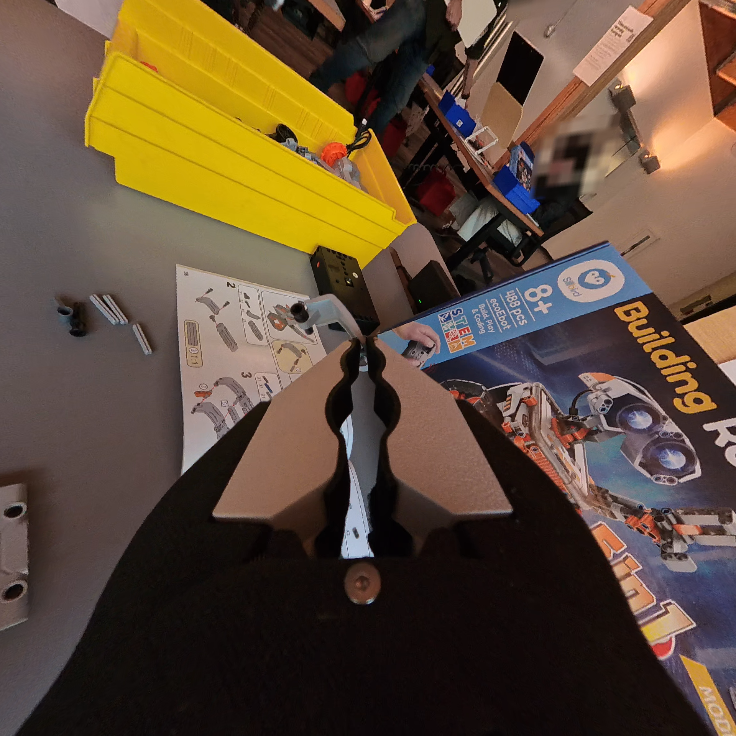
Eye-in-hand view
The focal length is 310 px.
depth separation the spot at pixel <680, 504> to the instruction sheet near <223, 338>: 6.8 cm
farther from camera (the spot at pixel <559, 32> vs the spot at pixel <654, 562>): the spot at pixel <559, 32>
depth gap the spot at pixel <259, 311> vs the spot at pixel <74, 292>: 8.3 cm
depth to the spot at pixel <735, 272>: 494.5 cm
direct distance the spot at pixel <654, 562>–the instruction sheet near <223, 338>: 30.9 cm
camera depth of the spot at pixel <717, 633>: 15.0 cm
